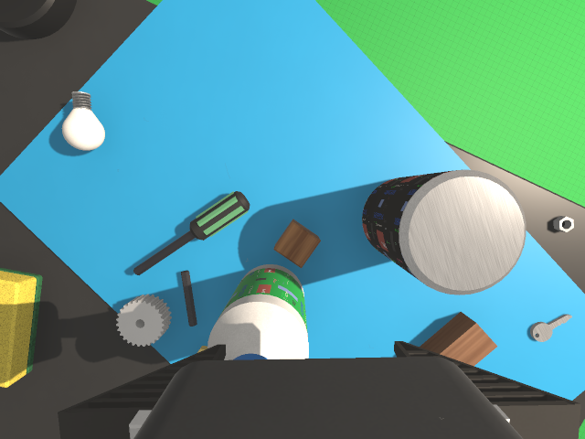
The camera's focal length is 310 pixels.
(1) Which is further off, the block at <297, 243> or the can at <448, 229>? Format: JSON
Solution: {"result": "block"}
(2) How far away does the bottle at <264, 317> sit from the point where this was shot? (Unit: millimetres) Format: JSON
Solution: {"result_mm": 185}
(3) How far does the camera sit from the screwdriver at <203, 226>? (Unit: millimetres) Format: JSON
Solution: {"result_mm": 269}
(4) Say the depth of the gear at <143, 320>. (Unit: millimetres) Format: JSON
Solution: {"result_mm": 281}
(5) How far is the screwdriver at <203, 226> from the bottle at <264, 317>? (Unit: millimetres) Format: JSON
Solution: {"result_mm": 116}
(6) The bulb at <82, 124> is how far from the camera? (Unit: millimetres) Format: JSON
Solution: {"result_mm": 255}
